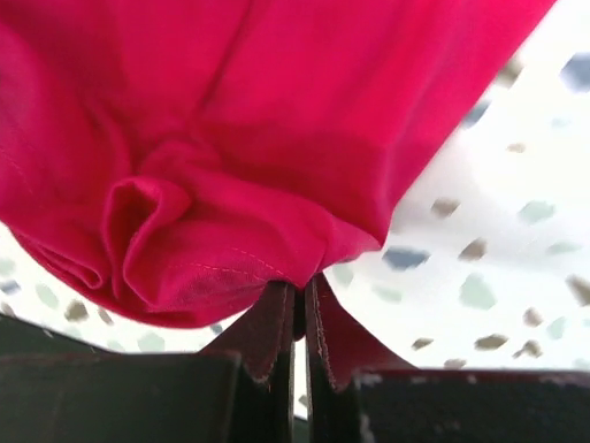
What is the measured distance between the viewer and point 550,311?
200 millimetres

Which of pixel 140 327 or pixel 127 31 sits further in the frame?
pixel 140 327

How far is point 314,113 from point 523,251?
107 mm

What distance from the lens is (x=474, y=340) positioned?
0.709 feet

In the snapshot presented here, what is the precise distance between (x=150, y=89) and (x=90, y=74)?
0.023 m

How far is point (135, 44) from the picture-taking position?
18.0cm

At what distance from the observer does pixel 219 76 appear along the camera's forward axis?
18.1 cm

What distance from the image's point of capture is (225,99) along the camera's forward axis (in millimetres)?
182

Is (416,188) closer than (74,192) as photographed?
No

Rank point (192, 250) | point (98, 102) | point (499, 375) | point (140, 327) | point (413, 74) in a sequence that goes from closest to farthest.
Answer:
point (499, 375) → point (192, 250) → point (413, 74) → point (98, 102) → point (140, 327)

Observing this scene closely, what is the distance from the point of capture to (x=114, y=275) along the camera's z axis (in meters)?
0.149

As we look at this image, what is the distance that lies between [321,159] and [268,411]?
0.138m

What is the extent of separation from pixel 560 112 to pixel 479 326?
0.102 metres

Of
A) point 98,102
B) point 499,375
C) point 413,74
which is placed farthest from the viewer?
point 98,102

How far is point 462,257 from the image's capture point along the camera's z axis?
199 mm

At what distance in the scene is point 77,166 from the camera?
161 millimetres

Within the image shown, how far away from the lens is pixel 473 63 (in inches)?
6.31

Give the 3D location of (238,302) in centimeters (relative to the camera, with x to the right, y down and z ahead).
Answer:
(-1.8, 2.5, 14.3)

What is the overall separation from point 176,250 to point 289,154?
65 mm

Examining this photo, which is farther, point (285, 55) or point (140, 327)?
point (140, 327)

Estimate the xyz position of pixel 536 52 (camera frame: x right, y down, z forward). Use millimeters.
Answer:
(86, -60, 159)

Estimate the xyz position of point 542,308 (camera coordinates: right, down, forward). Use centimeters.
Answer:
(11.2, 4.0, 20.0)

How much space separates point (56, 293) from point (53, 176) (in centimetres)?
14.2
